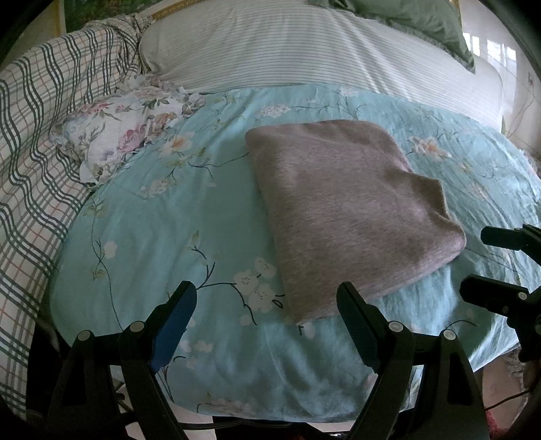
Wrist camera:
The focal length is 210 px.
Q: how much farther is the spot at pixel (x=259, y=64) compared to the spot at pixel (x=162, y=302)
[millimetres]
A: 288
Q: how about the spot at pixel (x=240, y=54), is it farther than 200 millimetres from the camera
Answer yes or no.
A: Yes
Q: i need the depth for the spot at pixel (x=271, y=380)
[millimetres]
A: 144
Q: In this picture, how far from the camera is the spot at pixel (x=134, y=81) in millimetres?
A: 474
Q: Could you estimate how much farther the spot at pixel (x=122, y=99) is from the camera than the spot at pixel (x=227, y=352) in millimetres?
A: 236
